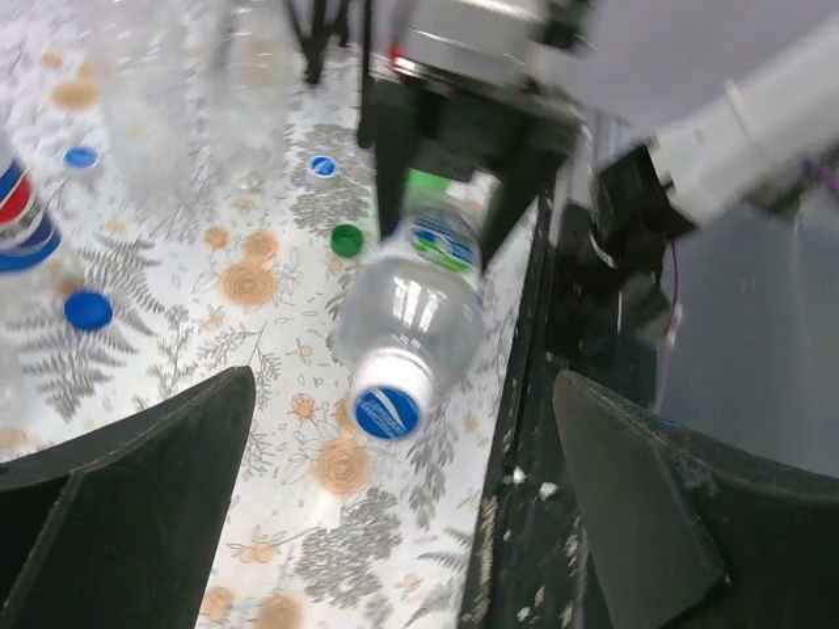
[request] Down or up in the picture: which way must the green cap located at (x=348, y=239) go to end up at the white cap located at (x=391, y=393)?
[reply] down
[request] If the bottle cap located at (x=80, y=157) were slid to the blue cap located at (x=88, y=311), which way would it move in the image, down or up?
[reply] down
[request] Is the green cap located at (x=348, y=239) too wide to fit between gripper fingers opened all the way to 0.68 in? Reply YES or NO.
[reply] YES
[request] Is a finger opening of 2 in wide enough for the white cap located at (x=391, y=393)? Reply YES or NO.
[reply] YES
[request] Does sliding the bottle cap located at (x=80, y=157) across to the white cap located at (x=391, y=393) bring it closer to the camera or take it farther from the camera?
[reply] closer
